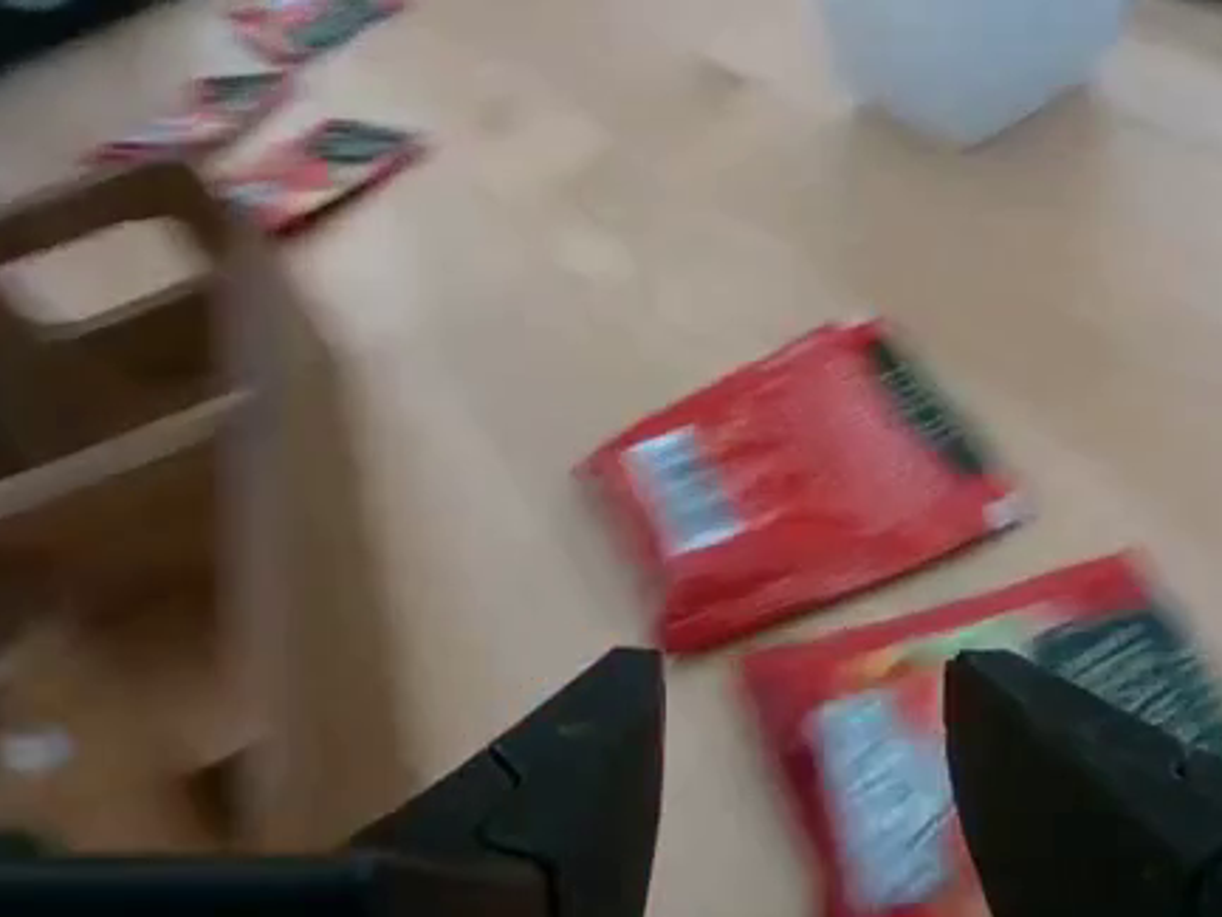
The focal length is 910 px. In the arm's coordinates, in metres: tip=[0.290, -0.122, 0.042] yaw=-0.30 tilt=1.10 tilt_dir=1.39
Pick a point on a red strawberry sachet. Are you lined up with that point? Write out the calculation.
Red strawberry sachet: pixel (345, 156)
Going straight down, the gripper lands at: (855, 844)
Gap right in the image ~ -0.169 m
Gap up in the image ~ 0.274 m
Image right, in the arm's axes = (cos(yaw), sin(yaw)) = (cos(-0.30), sin(-0.30)) = (0.955, -0.296)
Image up, in the arm's axes = (-sin(yaw), cos(yaw)) = (0.296, 0.955)
Move = gap right * image right + gap up * image up = -0.169 * (0.955, -0.296) + 0.274 * (0.296, 0.955) = (-0.080, 0.312) m
Target = tip + move = (0.290, -0.122) + (-0.080, 0.312) = (0.210, 0.190) m
Length of the move = sqrt((-0.080)**2 + 0.312**2) = 0.322 m
Lined up (within 0.02 m)? 0.322 >= 0.02, so no
